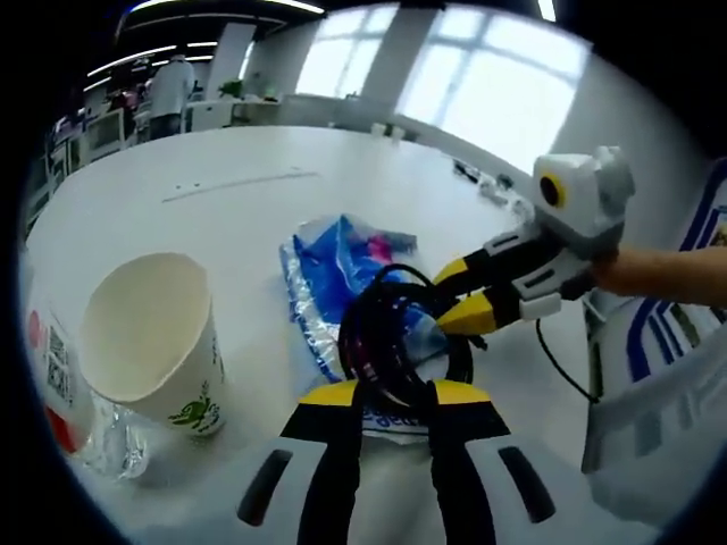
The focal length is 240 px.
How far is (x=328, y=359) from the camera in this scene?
0.145m

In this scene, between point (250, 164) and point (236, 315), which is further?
point (250, 164)

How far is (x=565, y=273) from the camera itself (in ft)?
0.440

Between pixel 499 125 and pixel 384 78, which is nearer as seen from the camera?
pixel 499 125

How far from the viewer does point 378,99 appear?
2.377 metres

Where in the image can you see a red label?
(61, 432)

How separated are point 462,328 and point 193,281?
0.542 feet

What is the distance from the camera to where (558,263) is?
14.4 cm

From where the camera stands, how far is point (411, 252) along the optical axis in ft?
0.871

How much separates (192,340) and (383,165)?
0.658m

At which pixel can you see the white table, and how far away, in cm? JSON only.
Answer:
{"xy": [227, 193], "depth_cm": 27.5}

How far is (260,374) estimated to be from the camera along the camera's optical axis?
131mm

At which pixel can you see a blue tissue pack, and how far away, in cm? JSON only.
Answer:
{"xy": [329, 267], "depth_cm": 19.1}

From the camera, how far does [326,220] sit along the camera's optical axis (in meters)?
0.203

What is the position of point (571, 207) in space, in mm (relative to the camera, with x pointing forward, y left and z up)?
(124, -127, 49)

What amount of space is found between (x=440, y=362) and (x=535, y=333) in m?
0.173

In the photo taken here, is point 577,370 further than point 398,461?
Yes

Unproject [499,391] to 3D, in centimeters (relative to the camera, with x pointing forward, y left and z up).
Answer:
(17.9, -9.9, -9.9)

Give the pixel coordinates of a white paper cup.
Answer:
(153, 341)

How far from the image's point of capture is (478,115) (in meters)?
1.834

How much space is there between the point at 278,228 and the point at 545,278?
26.5 cm
